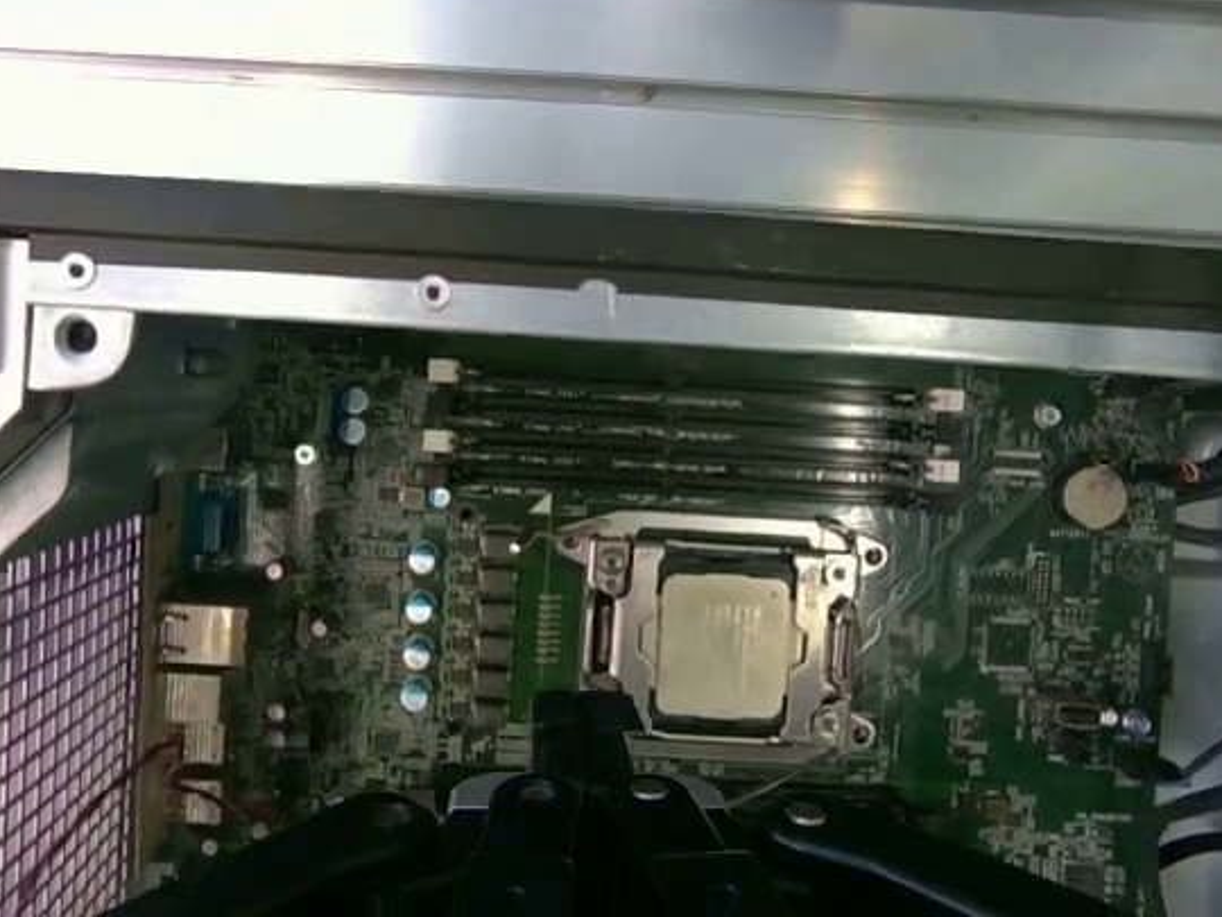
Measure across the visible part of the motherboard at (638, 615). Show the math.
Real size ~ 31.0 cm
Edge pixels: (158, 597), (1165, 636)
Size in the image = sqrt((1165 - 158)**2 + (636 - 597)**2) = 1008 px
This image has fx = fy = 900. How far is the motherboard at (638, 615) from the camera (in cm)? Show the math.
Depth = focal length * real size / size in the image = 900 * 31.0 / 1008 = 27.7 cm
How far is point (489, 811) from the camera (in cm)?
10.9
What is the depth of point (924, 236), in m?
0.127
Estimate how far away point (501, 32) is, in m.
0.301
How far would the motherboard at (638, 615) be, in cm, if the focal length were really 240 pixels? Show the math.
Depth = focal length * real size / size in the image = 240 * 31.0 / 1008 = 7.4 cm
